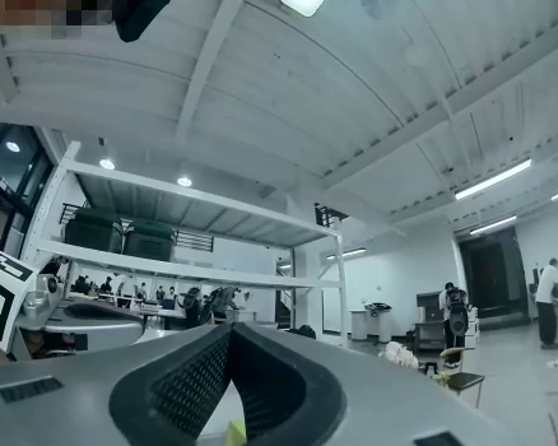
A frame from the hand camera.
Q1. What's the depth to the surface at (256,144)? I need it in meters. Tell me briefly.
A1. That's 2.07 m.

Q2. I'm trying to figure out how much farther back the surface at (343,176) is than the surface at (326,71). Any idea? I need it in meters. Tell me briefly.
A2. Close to 1.07 m.

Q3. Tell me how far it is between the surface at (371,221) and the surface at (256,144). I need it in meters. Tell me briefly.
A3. Roughly 2.47 m in a straight line.

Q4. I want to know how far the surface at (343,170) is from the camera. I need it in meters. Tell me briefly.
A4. It's 2.44 m away.

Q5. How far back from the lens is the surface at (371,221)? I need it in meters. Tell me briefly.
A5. Around 3.44 m.

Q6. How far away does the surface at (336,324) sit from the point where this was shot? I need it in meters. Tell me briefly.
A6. 5.11 m.

